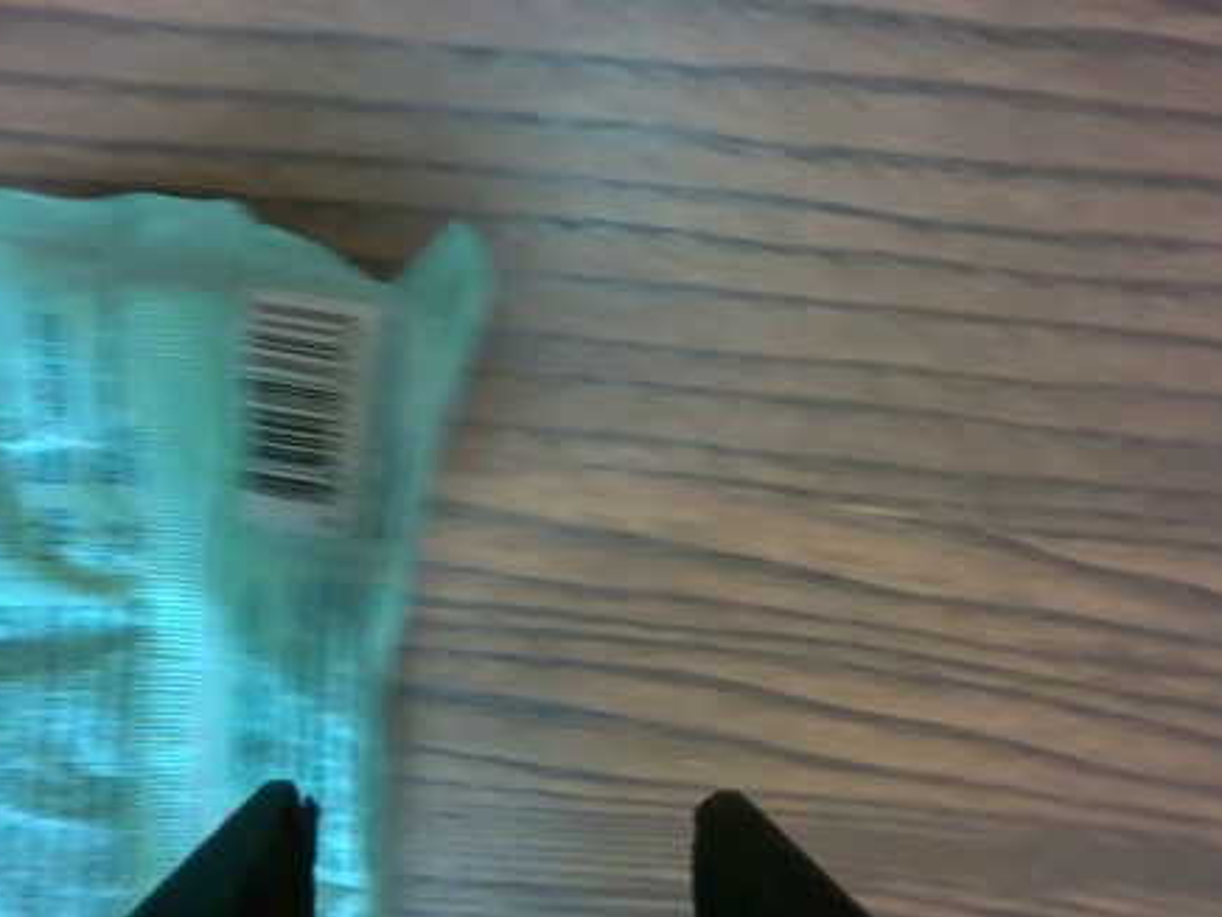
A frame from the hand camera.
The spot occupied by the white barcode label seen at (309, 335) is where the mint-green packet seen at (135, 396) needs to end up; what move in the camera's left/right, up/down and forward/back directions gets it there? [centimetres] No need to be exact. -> right: 2 cm, then up: 1 cm, then forward: 0 cm
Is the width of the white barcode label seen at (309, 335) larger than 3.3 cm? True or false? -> false
